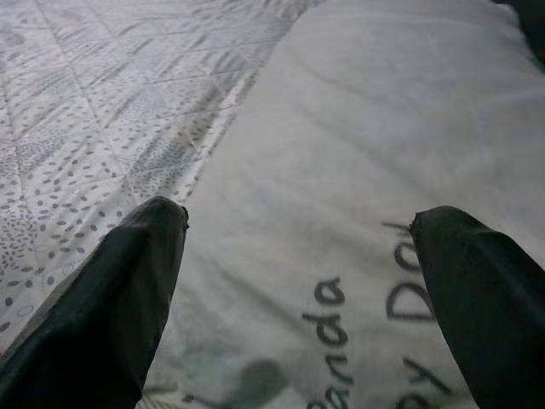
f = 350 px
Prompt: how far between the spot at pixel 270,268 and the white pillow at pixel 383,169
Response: About 3.4 in.

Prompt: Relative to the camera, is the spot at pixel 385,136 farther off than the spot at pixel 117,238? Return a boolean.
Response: True

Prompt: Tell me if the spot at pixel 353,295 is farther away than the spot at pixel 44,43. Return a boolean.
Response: False

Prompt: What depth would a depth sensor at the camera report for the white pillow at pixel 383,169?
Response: About 8.0 in.

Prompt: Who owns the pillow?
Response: I can't tell who owns it from the photo.

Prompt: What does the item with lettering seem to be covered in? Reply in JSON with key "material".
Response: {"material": "fabric"}

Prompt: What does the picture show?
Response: Two dark gripper fingers are over a white pillow-like item with dark lettering, lying beside a quilted, patterned bed surface.

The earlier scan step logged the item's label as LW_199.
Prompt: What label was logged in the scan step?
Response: The scan step logged the label LW_199.

